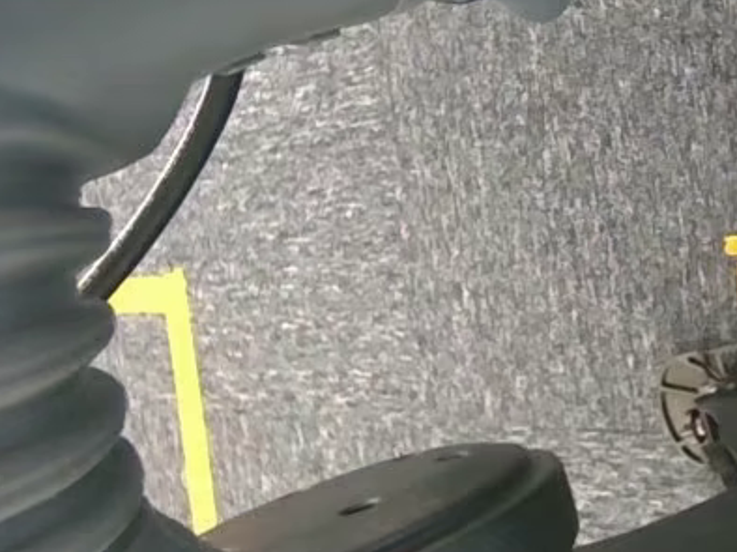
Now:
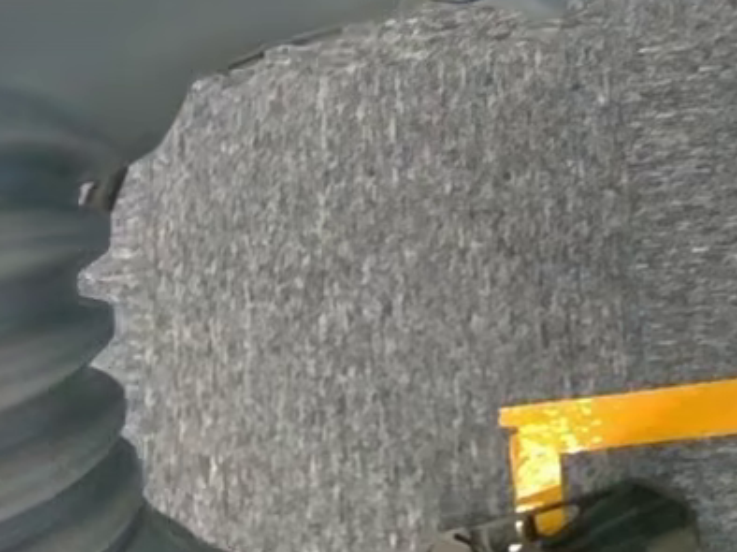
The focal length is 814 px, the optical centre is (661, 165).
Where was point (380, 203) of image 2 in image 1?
[590, 34]
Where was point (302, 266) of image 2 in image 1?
[521, 103]
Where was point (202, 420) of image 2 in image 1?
[450, 250]
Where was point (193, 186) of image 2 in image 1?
[415, 31]
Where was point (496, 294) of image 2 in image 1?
[715, 121]
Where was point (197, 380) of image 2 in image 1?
[441, 215]
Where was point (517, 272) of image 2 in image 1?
[734, 96]
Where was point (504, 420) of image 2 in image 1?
[730, 248]
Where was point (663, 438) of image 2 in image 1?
out of view
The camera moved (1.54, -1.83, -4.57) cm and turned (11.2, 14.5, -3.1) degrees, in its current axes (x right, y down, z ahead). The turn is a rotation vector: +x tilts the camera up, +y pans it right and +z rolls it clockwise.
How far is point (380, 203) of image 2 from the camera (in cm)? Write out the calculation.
In image 1: (590, 34)
Lens distortion: small
With the camera's turn undone = (590, 34) rotated by (-11.2, -14.5, 3.1) degrees = (378, 183)
Shift in y = 183 - 203 = -20 px
Pixels from centre = 183 - 165 = 18 px
Depth = (focal length * move down - pixels from centre * move ahead) / shift = (814 * (-1.83) - 18 * (-4.57)) / (-20) = (-1489.62 - (-82.26)) / (-20) = -1407.36 / (-20) = 70.4 cm
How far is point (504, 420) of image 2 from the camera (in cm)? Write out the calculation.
In image 1: (730, 248)
Lens distortion: small
With the camera's turn undone = (730, 248) rotated by (-11.2, -14.5, 3.1) degrees = (511, 415)
Shift in x = 511 - 504 = 7 px, too small to triangulate
Depth: about 66.1 cm
